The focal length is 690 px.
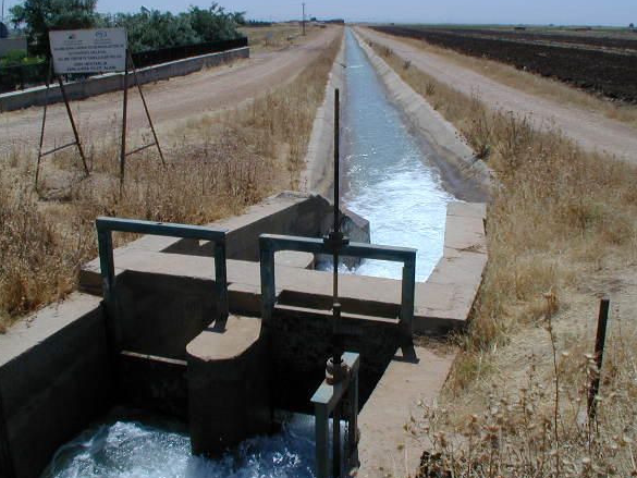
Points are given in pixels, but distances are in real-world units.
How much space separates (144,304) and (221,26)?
48012mm

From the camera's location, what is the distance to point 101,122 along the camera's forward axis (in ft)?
55.8

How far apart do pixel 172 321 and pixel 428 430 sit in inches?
169

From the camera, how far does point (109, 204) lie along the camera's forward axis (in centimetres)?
863

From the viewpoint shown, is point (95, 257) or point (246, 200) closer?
point (95, 257)

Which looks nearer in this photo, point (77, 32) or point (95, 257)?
point (95, 257)

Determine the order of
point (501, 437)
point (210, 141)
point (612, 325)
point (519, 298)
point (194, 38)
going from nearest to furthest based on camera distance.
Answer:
point (501, 437) → point (612, 325) → point (519, 298) → point (210, 141) → point (194, 38)

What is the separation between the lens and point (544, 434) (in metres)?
3.05

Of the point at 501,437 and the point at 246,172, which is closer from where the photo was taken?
the point at 501,437

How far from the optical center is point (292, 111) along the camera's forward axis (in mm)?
20891

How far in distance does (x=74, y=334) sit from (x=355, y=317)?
239 centimetres

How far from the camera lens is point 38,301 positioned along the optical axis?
6113 mm

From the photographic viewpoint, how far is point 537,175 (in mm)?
10190

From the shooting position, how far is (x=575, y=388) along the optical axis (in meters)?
4.21

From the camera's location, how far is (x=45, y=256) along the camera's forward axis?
655 cm

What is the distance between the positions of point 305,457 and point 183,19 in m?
44.6

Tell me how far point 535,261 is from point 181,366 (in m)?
3.53

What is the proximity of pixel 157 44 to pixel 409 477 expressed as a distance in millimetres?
41267

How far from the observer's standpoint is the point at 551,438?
3.37 metres

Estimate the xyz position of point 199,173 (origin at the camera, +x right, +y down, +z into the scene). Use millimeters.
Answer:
(-1733, -954, 10147)

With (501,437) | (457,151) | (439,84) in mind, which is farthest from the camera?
(439,84)

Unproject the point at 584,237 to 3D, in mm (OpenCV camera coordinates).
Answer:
(2886, -12, 7519)

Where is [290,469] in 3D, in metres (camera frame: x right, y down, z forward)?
(-0.23, 1.86, 5.62)
